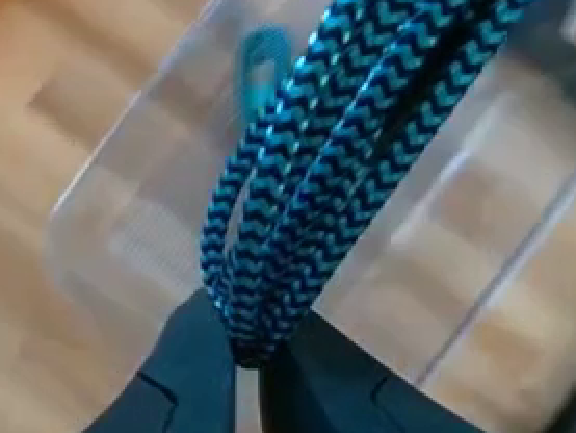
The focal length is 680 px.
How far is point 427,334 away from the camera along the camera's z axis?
388 mm

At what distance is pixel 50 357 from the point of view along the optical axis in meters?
0.348

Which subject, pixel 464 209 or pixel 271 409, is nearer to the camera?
pixel 271 409

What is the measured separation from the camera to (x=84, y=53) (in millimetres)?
347

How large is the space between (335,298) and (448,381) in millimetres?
79

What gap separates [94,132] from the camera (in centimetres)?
34.9

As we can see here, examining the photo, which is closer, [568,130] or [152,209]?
[152,209]

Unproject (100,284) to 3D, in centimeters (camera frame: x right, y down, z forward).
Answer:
(-10.1, 3.6, 35.2)

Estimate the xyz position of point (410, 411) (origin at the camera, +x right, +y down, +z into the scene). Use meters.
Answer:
(0.012, 0.019, 0.069)

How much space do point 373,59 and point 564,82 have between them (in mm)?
355

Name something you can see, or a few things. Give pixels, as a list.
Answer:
- teal-and-black braided cable (389, 57)
- clear bin (383, 219)

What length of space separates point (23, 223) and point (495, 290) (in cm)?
26.1

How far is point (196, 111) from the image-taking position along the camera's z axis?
360 millimetres

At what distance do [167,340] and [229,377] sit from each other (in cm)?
1.3

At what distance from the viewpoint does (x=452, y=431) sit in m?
0.065

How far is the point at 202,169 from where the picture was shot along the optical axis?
0.361 m

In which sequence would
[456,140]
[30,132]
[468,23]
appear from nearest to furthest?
[468,23] → [30,132] → [456,140]

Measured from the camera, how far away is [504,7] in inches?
2.84
